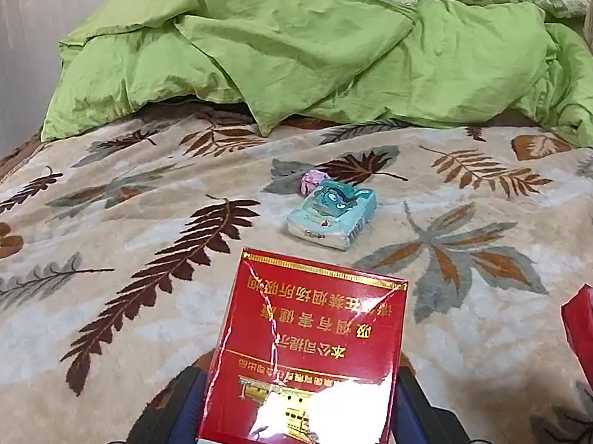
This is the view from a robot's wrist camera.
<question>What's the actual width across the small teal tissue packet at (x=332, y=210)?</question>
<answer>Roughly 5.8 cm.</answer>
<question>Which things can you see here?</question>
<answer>There is a red box, a small teal packet, a pink scrap, a leaf-print blanket, green bedding, dark gripper fingers and part of another red item at the right edge.</answer>
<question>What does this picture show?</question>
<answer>A gripper's dark fingers are around a red box with gold writing, above a bed with a patterned blanket.</answer>
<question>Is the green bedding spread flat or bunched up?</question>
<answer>It is bunched up in a rumpled heap at the far side of the bed.</answer>
